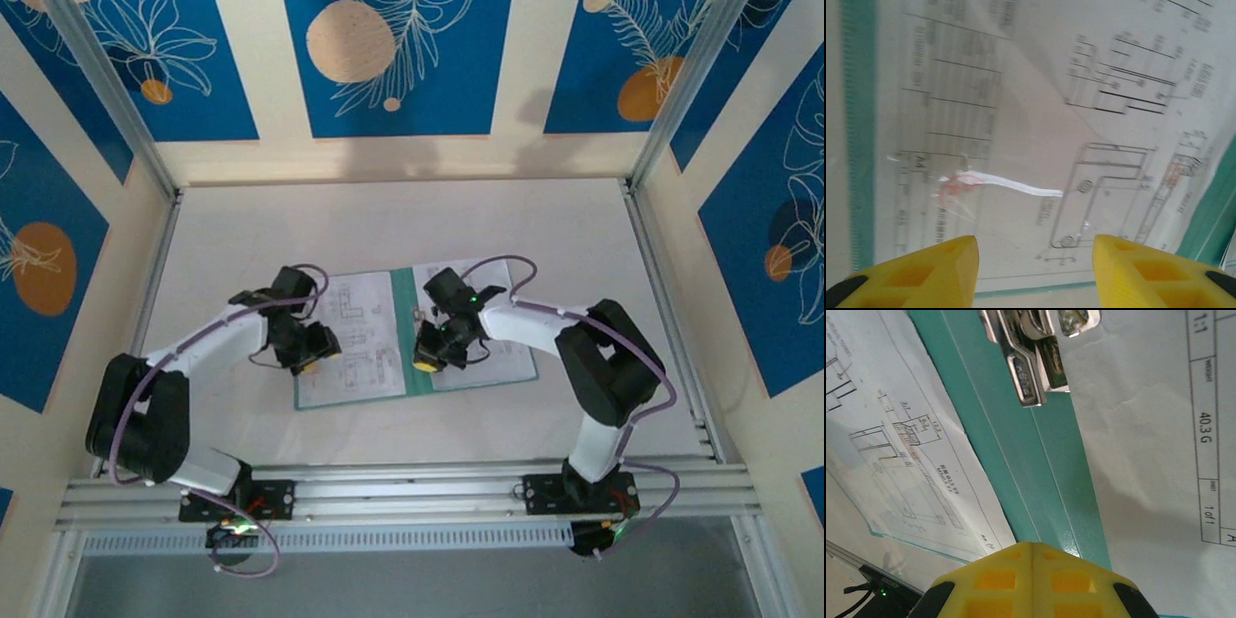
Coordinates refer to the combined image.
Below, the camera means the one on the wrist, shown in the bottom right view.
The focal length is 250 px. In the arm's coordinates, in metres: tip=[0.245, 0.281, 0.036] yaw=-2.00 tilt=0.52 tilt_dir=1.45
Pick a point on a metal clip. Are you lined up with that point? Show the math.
Metal clip: at (1025, 348)
Where the gripper would land: (1057, 515)
Offset right in the image ≈ -0.010 m
Offset up in the image ≈ 0.068 m
Image right, in the arm's axes = (cos(yaw), sin(yaw)) = (cos(-2.00), sin(-2.00)) = (-0.416, -0.909)
Image up, in the arm's axes = (-sin(yaw), cos(yaw)) = (0.909, -0.416)
Move = offset right × image right + offset up × image up = -0.010 × (-0.416, -0.909) + 0.068 × (0.909, -0.416) = (0.066, -0.019) m
Goal = tip + move = (0.245, 0.281) + (0.066, -0.019) = (0.311, 0.262) m
Distance to move = √(0.066² + (-0.019)²) = 0.069 m
Lined up (within 0.02 m)? 0.069 ≥ 0.02, so no
